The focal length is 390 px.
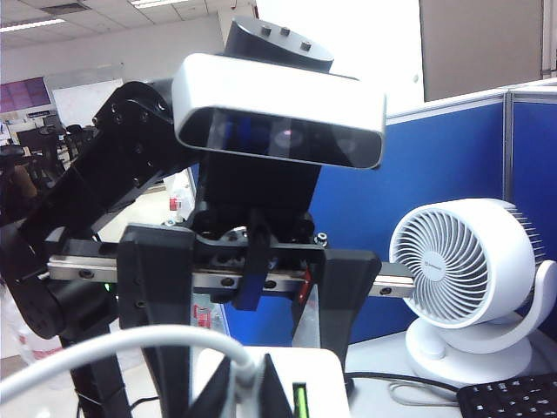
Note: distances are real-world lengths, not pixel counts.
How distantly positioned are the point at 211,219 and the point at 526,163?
67.3 centimetres

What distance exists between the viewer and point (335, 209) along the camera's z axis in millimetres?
697

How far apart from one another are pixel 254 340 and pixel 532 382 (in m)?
0.438

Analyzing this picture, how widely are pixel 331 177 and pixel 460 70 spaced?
1629 millimetres

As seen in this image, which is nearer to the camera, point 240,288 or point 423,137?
point 240,288

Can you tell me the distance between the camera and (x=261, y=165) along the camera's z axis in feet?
0.594

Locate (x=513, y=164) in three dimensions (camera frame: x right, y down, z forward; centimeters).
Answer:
(41.7, -7.9, 72.0)

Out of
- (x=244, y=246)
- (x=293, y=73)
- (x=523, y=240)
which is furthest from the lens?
(x=523, y=240)

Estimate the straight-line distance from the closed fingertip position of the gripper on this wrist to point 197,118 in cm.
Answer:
7.5

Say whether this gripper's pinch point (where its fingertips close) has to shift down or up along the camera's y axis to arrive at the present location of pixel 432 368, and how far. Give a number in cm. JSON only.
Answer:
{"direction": "down", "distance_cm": 21.2}

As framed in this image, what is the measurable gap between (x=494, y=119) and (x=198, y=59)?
2.390 ft

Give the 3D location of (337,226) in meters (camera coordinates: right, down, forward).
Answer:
(0.096, 0.034, 0.708)

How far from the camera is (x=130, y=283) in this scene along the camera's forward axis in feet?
0.535

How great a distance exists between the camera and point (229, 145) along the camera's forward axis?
0.141m

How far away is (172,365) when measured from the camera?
5.65 inches

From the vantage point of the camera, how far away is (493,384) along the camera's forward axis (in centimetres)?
55.9

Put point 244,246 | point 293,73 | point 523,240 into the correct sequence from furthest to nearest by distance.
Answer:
point 523,240
point 244,246
point 293,73

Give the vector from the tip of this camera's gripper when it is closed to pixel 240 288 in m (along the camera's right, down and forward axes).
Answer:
(-0.011, 0.001, 0.093)

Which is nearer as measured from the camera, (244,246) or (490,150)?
(244,246)

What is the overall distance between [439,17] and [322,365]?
2.149 metres

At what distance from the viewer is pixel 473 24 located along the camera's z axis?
1876mm

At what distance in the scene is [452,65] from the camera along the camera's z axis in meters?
1.957

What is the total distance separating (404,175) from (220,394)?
67.7 centimetres

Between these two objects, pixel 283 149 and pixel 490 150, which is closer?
pixel 283 149

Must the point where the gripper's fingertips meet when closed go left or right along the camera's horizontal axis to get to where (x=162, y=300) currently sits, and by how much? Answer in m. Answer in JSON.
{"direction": "left", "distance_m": 0.039}

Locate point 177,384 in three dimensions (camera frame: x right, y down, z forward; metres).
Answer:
(-0.038, 0.063, 0.143)

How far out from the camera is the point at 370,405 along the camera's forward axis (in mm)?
588
